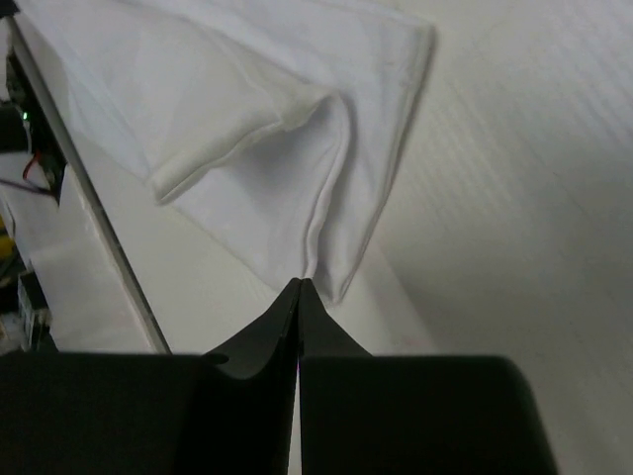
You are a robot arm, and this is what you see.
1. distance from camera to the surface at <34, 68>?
That's 494 mm.
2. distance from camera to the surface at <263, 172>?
That's 229 mm.
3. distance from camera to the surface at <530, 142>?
That's 134 mm.
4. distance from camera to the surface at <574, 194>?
That's 129 mm.
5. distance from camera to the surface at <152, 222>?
That's 361 mm.
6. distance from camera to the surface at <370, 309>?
That's 205 mm.
